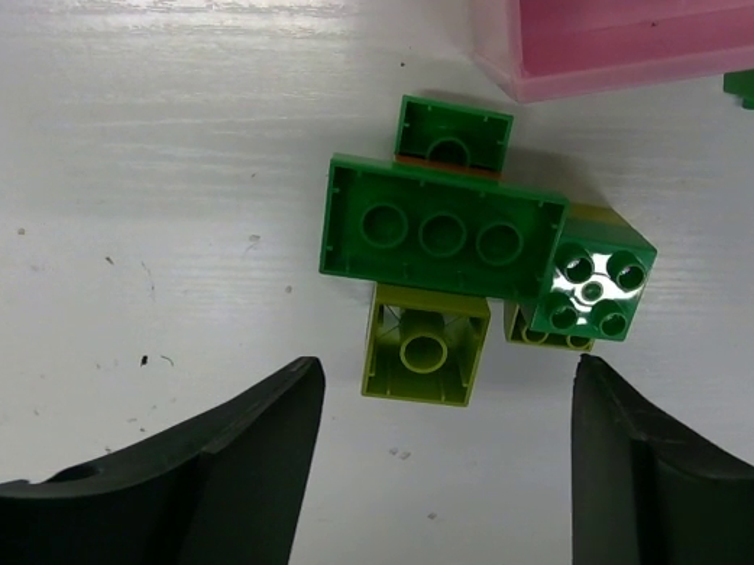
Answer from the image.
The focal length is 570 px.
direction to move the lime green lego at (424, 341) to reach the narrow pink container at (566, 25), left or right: right
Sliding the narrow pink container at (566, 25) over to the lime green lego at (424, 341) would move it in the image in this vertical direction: down.
